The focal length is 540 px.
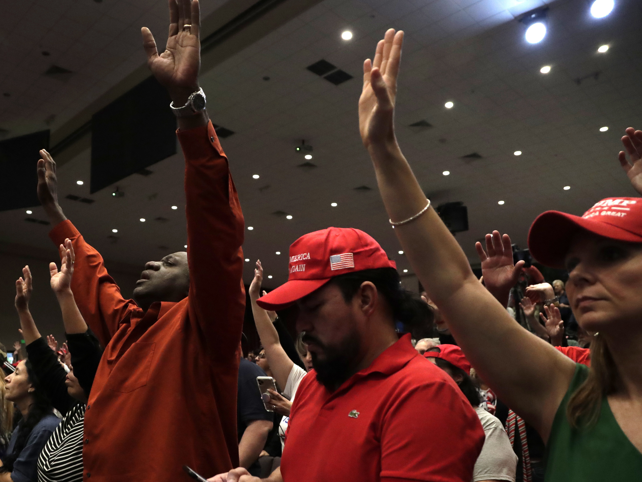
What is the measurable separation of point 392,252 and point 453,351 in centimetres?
1503

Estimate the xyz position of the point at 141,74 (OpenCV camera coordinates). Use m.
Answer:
(-2.62, -2.43, 7.90)

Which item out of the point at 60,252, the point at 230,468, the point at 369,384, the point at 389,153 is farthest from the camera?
the point at 60,252

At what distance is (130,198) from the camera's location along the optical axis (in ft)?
40.4

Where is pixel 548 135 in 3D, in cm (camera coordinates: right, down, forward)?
(397, -183, 942)

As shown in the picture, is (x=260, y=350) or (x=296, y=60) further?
(x=260, y=350)

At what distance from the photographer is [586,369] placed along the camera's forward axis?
1.09 meters

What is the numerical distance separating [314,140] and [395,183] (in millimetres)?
8730

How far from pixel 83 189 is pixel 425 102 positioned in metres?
7.63

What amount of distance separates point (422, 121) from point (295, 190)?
151 inches

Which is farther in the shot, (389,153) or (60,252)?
(60,252)

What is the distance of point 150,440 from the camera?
4.96 feet

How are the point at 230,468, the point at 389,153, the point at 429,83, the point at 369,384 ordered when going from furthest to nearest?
the point at 429,83 → the point at 230,468 → the point at 369,384 → the point at 389,153

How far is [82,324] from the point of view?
2.33 meters

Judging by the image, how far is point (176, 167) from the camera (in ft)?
34.7

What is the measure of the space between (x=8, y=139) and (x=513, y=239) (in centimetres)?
1380

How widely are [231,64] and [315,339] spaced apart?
22.1 ft

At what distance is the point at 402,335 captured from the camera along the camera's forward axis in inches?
57.5

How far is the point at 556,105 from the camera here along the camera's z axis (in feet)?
27.9

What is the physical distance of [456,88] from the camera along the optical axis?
805 centimetres

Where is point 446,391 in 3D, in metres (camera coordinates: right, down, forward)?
(0.27, 0.33, 1.17)

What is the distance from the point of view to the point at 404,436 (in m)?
1.10
